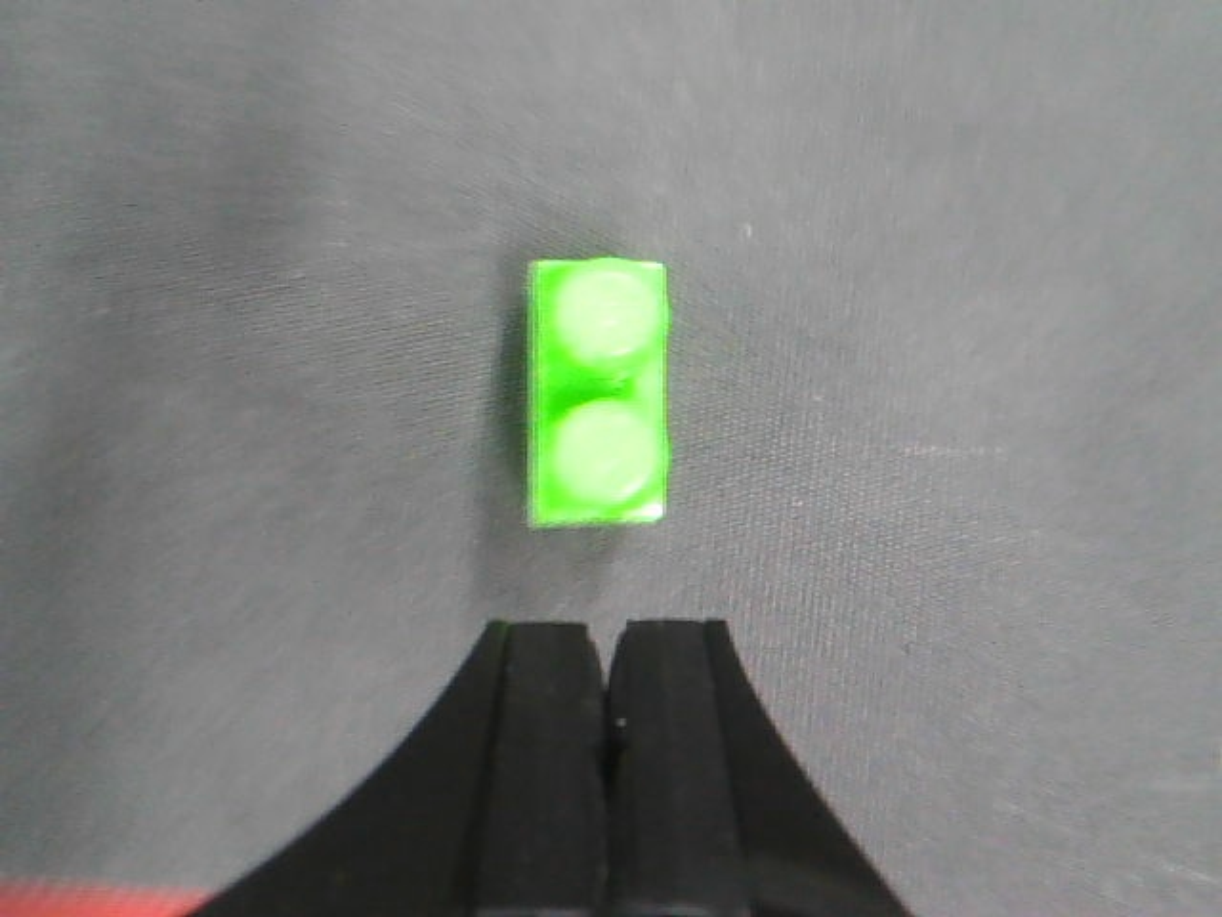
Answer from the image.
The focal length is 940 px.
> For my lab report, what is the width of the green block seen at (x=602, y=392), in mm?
Just about 34 millimeters.
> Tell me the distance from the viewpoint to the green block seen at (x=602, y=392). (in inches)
Close to 8.8 inches.
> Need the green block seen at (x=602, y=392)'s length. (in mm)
close to 61 millimeters
